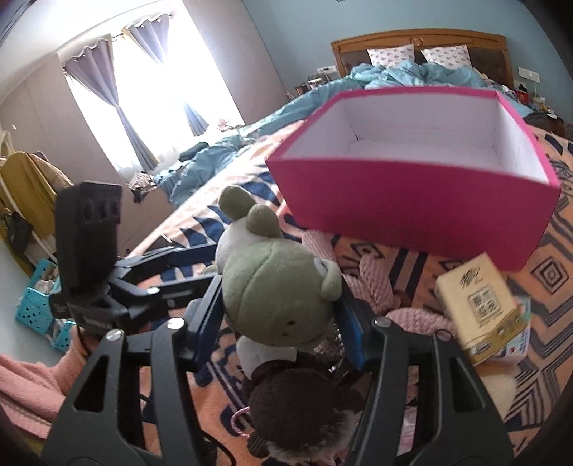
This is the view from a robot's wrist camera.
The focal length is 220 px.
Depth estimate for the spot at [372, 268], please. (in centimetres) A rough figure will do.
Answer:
15 cm
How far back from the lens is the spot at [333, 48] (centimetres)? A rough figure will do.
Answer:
167 cm
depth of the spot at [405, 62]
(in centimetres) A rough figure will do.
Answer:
99 cm
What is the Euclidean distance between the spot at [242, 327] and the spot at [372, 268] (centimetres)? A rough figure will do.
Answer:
11 cm
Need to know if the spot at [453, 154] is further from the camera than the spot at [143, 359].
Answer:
Yep
